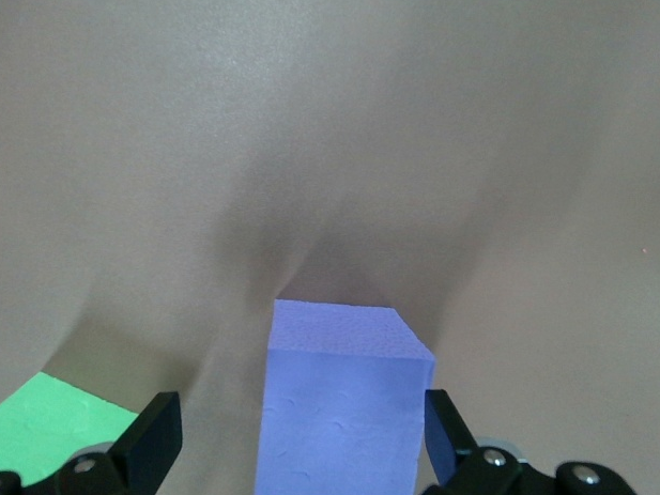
In this image, the depth of the purple block seen at (342, 400) is roughly 141 millimetres.
Relative to the camera, the point at (43, 403) sits at a depth of 179 millimetres.
The depth of the point at (45, 12) is 171 millimetres.
The point at (593, 445) is farther from the camera than the point at (19, 235) by 45 millimetres.
Relative to the camera, the point at (520, 187) sits at a depth of 202 millimetres.
Judging by eye, the point at (553, 171) is 202 millimetres from the camera.
The camera is separated from the point at (623, 168) by 205 millimetres.
